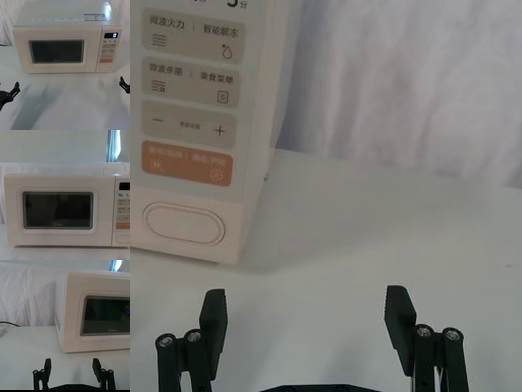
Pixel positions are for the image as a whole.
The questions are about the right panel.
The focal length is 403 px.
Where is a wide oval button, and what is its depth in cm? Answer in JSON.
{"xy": [183, 225], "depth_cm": 27.4}
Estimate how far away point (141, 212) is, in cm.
27.2
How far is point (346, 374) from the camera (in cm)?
23.6
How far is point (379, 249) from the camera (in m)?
0.36
